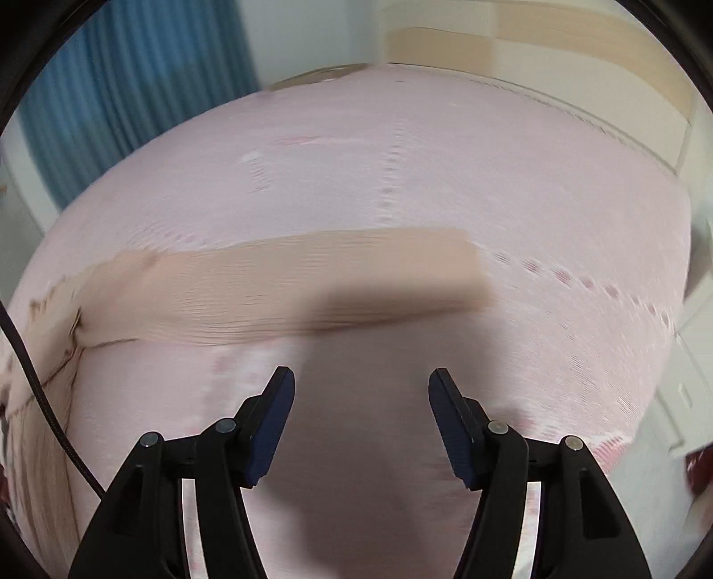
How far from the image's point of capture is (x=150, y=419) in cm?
12.8

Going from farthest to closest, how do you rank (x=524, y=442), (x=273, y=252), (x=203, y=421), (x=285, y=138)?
(x=285, y=138) > (x=273, y=252) > (x=203, y=421) > (x=524, y=442)

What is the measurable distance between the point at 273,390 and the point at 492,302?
0.434 ft

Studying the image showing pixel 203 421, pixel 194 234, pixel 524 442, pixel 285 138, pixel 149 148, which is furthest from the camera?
pixel 149 148

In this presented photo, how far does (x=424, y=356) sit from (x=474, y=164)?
24.9cm

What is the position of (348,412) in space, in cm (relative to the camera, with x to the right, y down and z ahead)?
(-0.7, 5.3, 12.7)

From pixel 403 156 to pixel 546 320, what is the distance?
24.4cm

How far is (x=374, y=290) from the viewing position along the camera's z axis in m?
0.170

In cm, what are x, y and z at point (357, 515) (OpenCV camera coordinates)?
(-0.2, 9.3, 9.5)

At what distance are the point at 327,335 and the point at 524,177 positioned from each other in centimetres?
27.6

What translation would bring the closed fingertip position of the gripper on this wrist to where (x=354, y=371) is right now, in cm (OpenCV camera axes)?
(-0.5, -0.1, 1.1)

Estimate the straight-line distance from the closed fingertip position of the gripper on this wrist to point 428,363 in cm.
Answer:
3.5

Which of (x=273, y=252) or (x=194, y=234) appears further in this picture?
(x=194, y=234)

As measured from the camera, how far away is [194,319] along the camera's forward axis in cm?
17.2

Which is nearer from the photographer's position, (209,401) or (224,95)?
(209,401)

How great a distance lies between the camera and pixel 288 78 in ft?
4.708

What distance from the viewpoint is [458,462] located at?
0.072 metres

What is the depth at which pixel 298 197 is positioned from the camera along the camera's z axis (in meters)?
0.254

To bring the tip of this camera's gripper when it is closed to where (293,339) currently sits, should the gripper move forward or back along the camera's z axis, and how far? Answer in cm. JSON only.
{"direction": "forward", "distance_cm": 2.6}

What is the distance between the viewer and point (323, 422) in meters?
0.125

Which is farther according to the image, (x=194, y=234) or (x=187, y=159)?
(x=187, y=159)

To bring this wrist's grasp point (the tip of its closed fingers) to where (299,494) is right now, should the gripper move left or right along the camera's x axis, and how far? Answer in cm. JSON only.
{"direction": "left", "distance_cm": 3.0}

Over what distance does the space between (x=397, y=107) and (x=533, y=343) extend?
523mm

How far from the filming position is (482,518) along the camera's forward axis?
0.041m

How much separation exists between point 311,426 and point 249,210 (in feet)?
0.721

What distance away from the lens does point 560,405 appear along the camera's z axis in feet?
0.365

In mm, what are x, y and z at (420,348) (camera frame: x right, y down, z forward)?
(31, 24, 144)
